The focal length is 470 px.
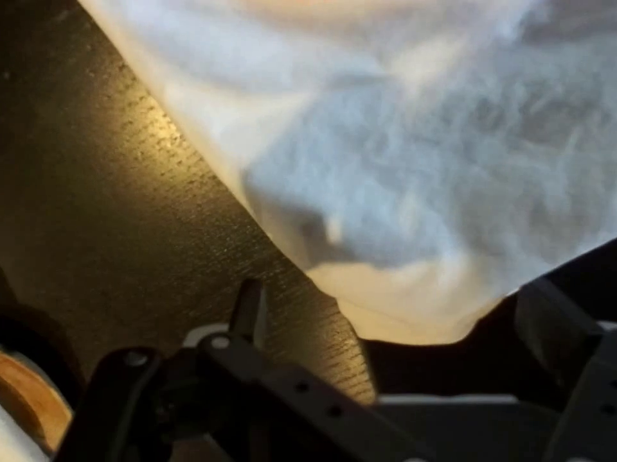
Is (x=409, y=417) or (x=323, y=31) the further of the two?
(x=323, y=31)

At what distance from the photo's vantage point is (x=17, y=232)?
0.205 m

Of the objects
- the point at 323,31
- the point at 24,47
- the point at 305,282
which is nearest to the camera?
the point at 323,31

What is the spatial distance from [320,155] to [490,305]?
0.248 ft

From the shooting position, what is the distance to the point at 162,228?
201 mm

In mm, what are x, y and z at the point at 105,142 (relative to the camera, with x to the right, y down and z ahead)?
(-79, -34, 183)

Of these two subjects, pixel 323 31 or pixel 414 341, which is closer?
pixel 323 31

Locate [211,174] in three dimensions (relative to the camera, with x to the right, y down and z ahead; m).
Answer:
(-0.038, -0.023, 0.187)

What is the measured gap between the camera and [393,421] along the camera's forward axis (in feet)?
0.295

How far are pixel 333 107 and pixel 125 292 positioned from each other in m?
0.133

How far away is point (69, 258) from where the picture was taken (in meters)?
0.210

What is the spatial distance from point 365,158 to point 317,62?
1.35 inches

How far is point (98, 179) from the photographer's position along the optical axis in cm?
19.1

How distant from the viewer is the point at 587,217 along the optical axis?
0.472 ft

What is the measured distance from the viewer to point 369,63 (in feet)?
0.491

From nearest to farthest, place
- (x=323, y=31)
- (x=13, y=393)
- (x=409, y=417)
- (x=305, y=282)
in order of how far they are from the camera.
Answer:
(x=409, y=417) → (x=323, y=31) → (x=305, y=282) → (x=13, y=393)

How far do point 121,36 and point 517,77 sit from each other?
12.2 cm

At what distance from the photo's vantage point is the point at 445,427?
0.288 feet

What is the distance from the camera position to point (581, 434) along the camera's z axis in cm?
7.5

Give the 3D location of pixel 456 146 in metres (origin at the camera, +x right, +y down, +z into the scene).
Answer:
(0.048, -0.027, 0.153)

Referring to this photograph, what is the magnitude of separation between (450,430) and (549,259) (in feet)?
0.274

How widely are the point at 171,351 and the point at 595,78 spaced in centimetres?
21.1

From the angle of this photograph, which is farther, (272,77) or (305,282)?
(305,282)
